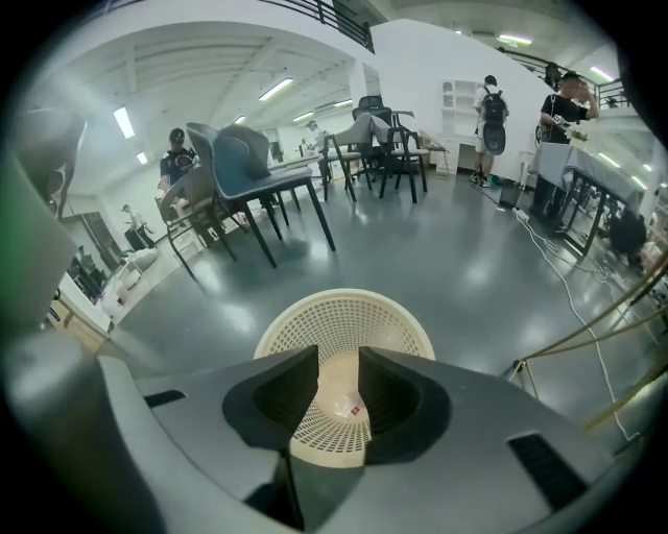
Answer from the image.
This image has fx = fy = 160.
- Which has more distance from the camera: the point at column 380, row 275 or the point at column 356, row 201? Answer in a sentence.
- The point at column 356, row 201 is farther.
- Which has more distance from the camera: the point at column 239, row 294 or the point at column 237, row 316? Answer in a sentence.
- The point at column 239, row 294 is farther.
- Which has more distance from the camera: the point at column 269, row 299 or the point at column 380, row 172? Answer in a sentence.
- The point at column 380, row 172 is farther.
- What's the camera depth reading for the point at column 277, row 269? (in inches) A rough figure will do. Answer in a sentence.
- It's 37 inches away.
- The point at column 277, row 269 to the point at column 269, row 299, how far? (in inches) A rough figure will do. Tell me briefly.
- ~9 inches
- Tell me the distance between the point at column 380, row 172 and the point at column 237, row 316. (in inches) A rough figure will do. Tell me briefly.
- 123 inches or so.
